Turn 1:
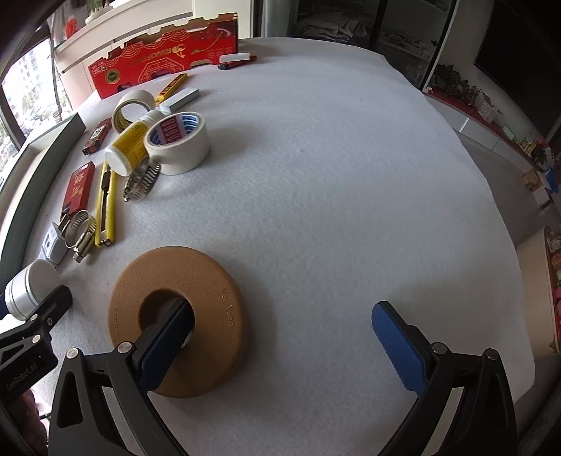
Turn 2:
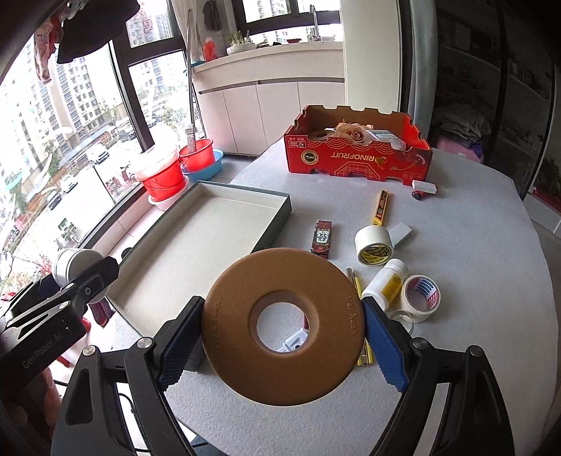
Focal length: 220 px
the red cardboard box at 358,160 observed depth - 37.1 cm.
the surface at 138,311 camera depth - 25.2 cm.
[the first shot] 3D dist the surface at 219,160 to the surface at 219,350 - 13.8 cm.
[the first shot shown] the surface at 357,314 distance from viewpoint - 11.7 cm.
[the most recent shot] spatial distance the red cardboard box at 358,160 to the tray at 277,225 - 20.5 cm.
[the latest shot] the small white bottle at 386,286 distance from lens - 21.0 cm.
